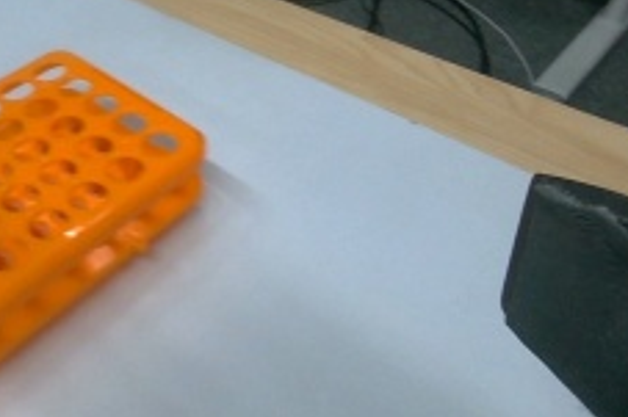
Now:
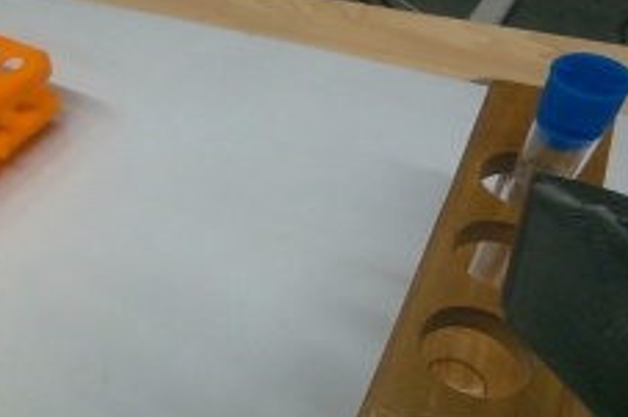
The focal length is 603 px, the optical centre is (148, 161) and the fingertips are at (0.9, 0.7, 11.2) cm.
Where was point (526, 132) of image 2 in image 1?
out of view
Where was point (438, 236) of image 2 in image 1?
out of view
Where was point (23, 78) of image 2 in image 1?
[177, 165]
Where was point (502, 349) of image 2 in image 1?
out of view
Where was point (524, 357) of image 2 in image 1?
out of view
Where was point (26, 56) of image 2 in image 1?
[179, 135]
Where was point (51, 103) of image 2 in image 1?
[195, 185]
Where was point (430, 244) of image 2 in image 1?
out of view
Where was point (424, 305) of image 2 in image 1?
out of view
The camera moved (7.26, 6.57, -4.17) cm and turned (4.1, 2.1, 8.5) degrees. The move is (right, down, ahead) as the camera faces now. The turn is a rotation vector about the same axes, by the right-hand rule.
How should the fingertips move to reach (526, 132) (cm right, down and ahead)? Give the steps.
In image 1: out of view, so can't triangulate
Estimated depth: about 17.6 cm
Right of the camera: about 11.2 cm
Down from the camera: about -0.9 cm
Offset = (right, down, depth) - fingertips = (11.2, -0.9, 17.6) - (0.9, 0.7, 11.2) = (10.3, -1.6, 6.4) cm
Would closing now pinch that exact spot? no
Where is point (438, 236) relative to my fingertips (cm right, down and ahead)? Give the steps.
In image 1: out of view, so can't triangulate
Estimated depth: about 15.6 cm
Right of the camera = (x - centre x) * depth / focal length = (438 - 148) * 15.6 / 603 = 7.5 cm
Down from the camera = (y - centre y) * depth / focal length = (236 - 161) * 15.6 / 603 = 1.9 cm
Offset = (right, down, depth) - fingertips = (7.5, 1.9, 15.6) - (0.9, 0.7, 11.2) = (6.6, 1.2, 4.4) cm
Would closing now pinch that exact spot? no
